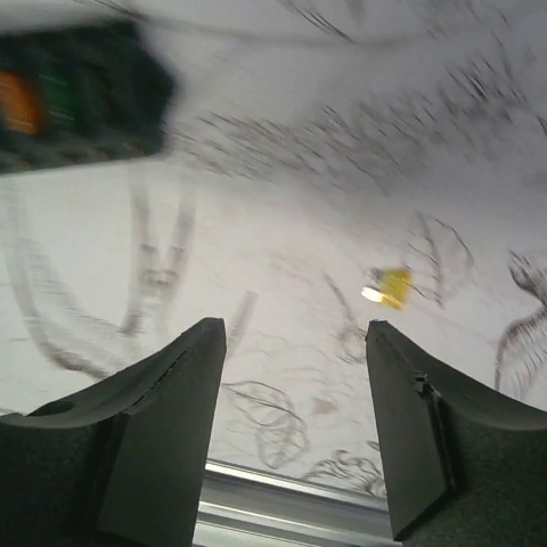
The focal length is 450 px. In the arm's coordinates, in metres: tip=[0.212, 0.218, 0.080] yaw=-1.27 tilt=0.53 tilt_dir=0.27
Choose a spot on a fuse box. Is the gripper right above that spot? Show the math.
Fuse box: at (38, 96)
Spot straight below the gripper: (288, 264)
Gap right in the image ≈ -0.086 m
Gap up in the image ≈ 0.075 m
Image right, in the arm's axes = (cos(yaw), sin(yaw)) = (cos(-1.27), sin(-1.27)) = (0.296, -0.955)
Image up, in the arm's axes = (-sin(yaw), cos(yaw)) = (0.955, 0.296)
Move = gap right × image right + gap up × image up = -0.086 × (0.296, -0.955) + 0.075 × (0.955, 0.296) = (0.046, 0.104) m
Goal = tip + move = (0.212, 0.218) + (0.046, 0.104) = (0.258, 0.322) m
Distance to move = √(0.046² + 0.104²) = 0.114 m
Lined up (within 0.02 m)? 0.114 ≥ 0.02, so no
